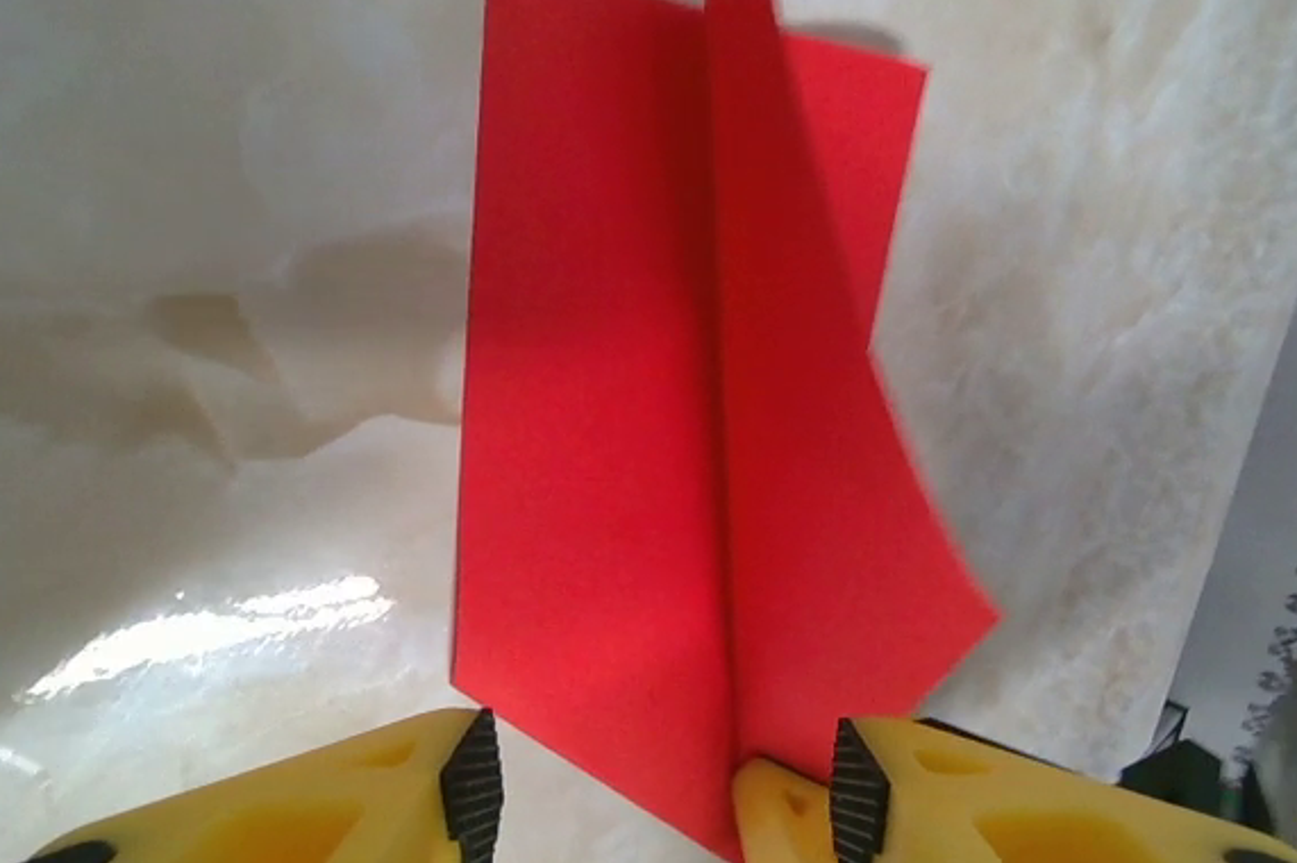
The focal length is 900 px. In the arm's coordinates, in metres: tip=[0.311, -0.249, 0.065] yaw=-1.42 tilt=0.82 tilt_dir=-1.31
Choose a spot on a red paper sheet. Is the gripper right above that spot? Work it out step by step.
Red paper sheet: at (607, 400)
Where the gripper would land: (409, 584)
Gap right in the image ~ 0.036 m
Gap up in the image ~ 0.018 m
Image right, in the arm's axes = (cos(yaw), sin(yaw)) = (cos(-1.42), sin(-1.42)) = (0.150, -0.989)
Image up, in the arm's axes = (-sin(yaw), cos(yaw)) = (0.989, 0.150)
Move = gap right * image right + gap up * image up = 0.036 * (0.150, -0.989) + 0.018 * (0.989, 0.150) = (0.023, -0.033) m
Goal = tip + move = (0.311, -0.249) + (0.023, -0.033) = (0.334, -0.282) m
Length of the move = sqrt(0.023**2 + (-0.033)**2) = 0.040 m
Lined up (within 0.02 m)? 0.040 >= 0.02, so no
